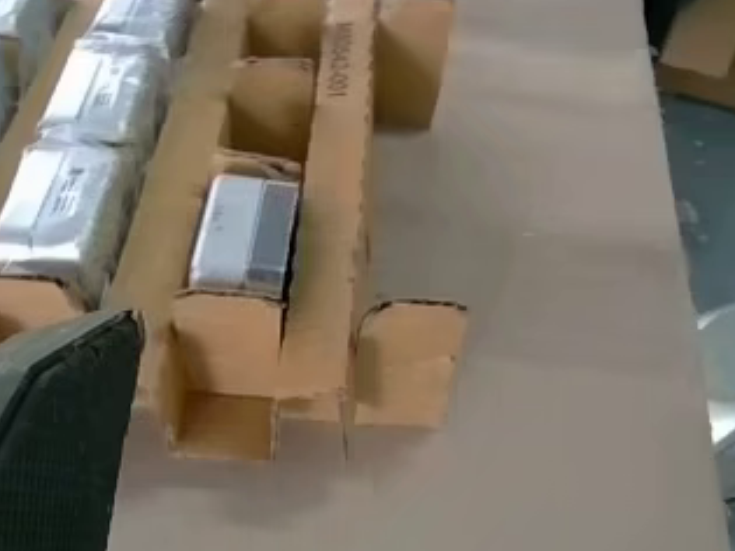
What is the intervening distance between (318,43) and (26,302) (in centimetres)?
13.9

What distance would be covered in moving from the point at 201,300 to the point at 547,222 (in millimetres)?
122

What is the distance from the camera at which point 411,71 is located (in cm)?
32.4

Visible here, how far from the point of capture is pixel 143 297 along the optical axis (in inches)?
8.85

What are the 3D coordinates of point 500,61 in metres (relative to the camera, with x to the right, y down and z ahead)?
(0.052, -0.082, 0.355)

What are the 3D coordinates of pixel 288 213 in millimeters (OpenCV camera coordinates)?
(-20, -16, 232)

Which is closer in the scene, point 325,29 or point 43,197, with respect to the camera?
point 43,197

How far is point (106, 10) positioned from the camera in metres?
0.290

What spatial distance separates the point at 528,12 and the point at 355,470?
0.762 feet

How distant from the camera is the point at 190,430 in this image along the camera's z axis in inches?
9.10

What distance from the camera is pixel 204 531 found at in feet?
0.690

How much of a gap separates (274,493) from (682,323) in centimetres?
12.4

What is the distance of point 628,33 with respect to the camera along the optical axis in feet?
1.220

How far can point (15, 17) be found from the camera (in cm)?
28.8

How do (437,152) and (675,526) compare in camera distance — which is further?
(437,152)

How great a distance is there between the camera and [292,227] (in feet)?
0.760

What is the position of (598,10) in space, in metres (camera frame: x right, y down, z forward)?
(0.097, -0.111, 0.384)

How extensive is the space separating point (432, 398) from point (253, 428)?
0.046 m

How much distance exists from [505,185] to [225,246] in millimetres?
114

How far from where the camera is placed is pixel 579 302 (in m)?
0.263
